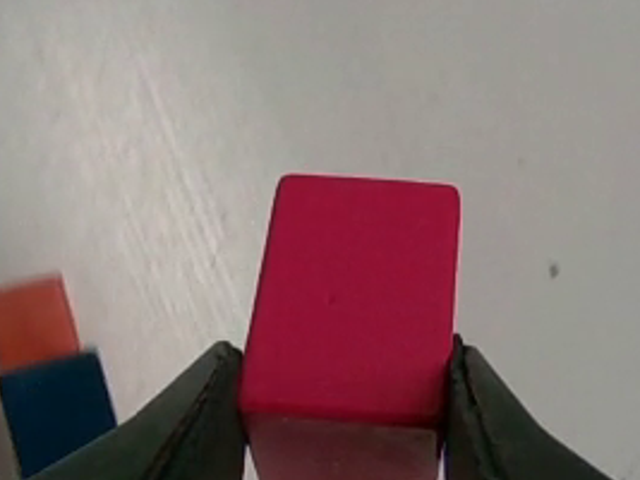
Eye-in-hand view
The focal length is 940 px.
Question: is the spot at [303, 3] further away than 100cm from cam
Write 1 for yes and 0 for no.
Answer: 0

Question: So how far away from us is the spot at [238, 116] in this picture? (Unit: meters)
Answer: The camera is 0.412m from the spot at [238, 116].

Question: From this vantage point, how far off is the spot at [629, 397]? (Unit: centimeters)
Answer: The spot at [629, 397] sits about 46.1cm away.

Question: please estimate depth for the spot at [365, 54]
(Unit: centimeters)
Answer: 43.1cm, roughly.

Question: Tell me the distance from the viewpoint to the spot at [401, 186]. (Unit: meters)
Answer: It's 0.151m away.

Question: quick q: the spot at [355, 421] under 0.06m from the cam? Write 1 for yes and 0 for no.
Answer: 0

